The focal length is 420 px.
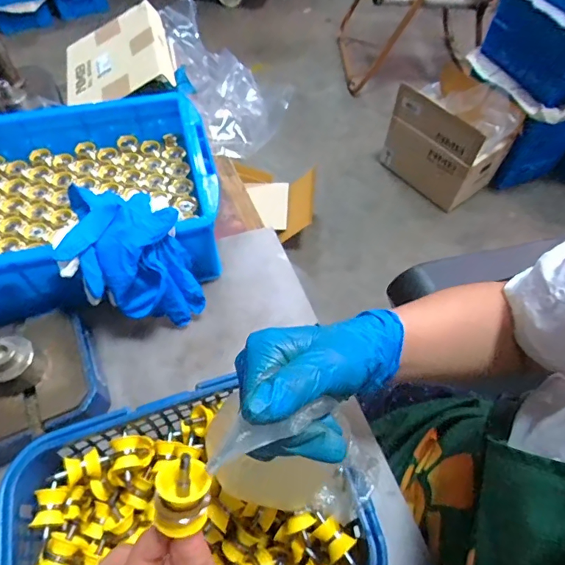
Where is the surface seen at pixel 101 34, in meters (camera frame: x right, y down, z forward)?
(-0.306, -0.418, 0.717)

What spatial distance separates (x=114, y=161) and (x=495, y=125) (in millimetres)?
1025

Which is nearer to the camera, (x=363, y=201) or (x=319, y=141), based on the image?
(x=363, y=201)

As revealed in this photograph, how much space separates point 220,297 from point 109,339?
132 mm

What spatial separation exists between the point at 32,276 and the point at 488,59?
50.64 inches

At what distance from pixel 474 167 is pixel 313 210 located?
1.527 ft

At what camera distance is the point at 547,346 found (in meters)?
0.311

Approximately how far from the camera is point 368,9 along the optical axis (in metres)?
1.608

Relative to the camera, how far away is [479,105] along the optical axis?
1234mm

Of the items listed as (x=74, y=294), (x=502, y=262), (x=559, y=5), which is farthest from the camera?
(x=559, y=5)

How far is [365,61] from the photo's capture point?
1657 mm

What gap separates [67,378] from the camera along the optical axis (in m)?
0.409

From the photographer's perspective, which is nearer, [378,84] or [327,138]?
[327,138]

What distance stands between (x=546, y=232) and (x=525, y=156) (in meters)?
0.238

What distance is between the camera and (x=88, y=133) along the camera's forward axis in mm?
571

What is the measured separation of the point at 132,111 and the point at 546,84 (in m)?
1.087

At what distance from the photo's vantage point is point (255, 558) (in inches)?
12.20

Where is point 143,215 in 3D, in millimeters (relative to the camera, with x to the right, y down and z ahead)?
(-137, -66, 416)

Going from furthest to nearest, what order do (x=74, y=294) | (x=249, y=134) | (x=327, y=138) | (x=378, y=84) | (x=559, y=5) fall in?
1. (x=378, y=84)
2. (x=327, y=138)
3. (x=559, y=5)
4. (x=249, y=134)
5. (x=74, y=294)

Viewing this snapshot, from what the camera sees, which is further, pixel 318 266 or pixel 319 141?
pixel 319 141

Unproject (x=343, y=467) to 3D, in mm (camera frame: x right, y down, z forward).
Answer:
(44, 131, 301)

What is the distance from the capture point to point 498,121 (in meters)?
1.145

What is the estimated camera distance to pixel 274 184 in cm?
134.5
